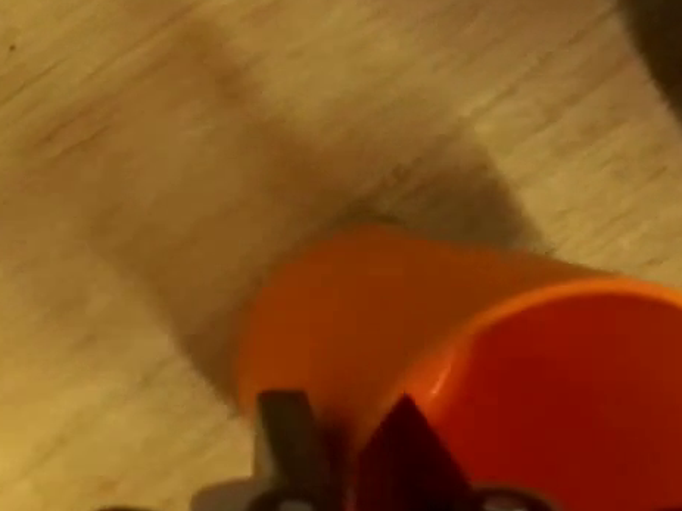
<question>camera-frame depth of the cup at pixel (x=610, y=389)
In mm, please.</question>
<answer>The camera is 213 mm from the cup at pixel (x=610, y=389).</answer>
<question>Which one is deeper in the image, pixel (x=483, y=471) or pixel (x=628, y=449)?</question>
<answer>Pixel (x=483, y=471) lies farther out.</answer>
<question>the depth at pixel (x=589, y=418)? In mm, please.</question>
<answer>About 218 mm from the camera.</answer>
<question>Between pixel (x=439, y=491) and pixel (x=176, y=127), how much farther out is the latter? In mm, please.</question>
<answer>Just about 88 mm.</answer>
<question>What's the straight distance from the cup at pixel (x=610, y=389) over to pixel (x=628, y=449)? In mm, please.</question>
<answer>roughly 12 mm</answer>
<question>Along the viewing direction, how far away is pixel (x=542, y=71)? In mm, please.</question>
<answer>About 240 mm.</answer>
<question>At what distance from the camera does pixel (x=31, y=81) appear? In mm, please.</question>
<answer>217 mm.</answer>
